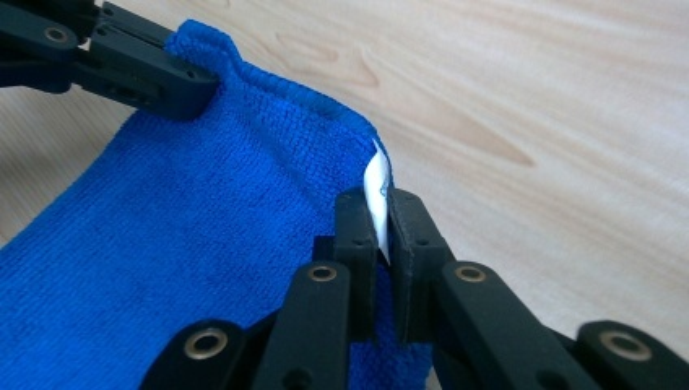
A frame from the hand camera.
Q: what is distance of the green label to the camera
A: not in frame
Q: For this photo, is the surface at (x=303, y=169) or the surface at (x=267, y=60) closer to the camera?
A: the surface at (x=303, y=169)
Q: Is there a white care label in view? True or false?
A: true
